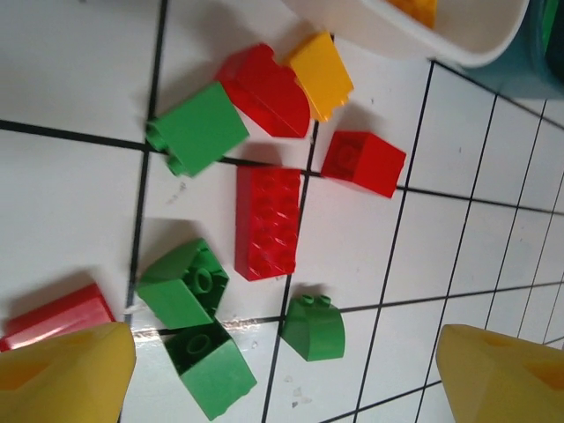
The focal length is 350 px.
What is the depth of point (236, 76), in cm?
15.5
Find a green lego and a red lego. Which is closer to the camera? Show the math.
Green lego: pixel (198, 131), depth ≈ 16.7 cm
Red lego: pixel (267, 189), depth ≈ 18.9 cm
Comparison: 16.7 < 18.9
Closer: green lego
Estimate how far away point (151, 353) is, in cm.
19.4
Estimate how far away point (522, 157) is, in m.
0.370
